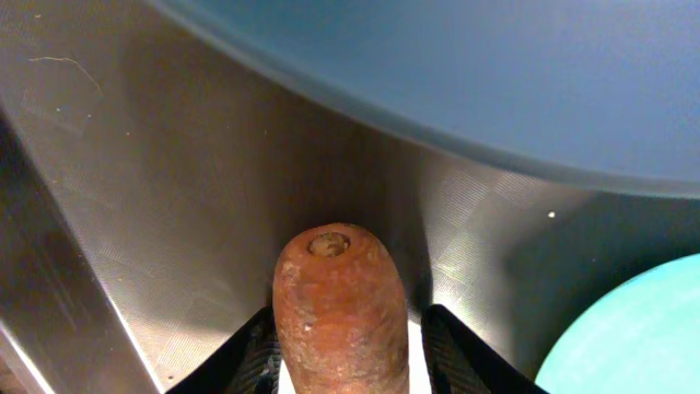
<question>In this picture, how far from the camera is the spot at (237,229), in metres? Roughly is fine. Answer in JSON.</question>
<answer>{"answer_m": 0.09}</answer>
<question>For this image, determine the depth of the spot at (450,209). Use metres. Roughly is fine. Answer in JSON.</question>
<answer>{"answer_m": 0.09}</answer>
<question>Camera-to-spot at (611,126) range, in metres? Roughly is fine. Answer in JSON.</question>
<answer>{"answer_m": 0.09}</answer>
